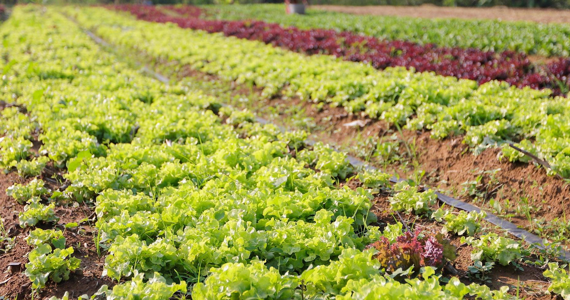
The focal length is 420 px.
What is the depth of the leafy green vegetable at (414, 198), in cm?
333.2
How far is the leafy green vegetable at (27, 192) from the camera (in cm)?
349.4
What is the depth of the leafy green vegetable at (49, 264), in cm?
255.5
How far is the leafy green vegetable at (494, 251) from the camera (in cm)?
269.1
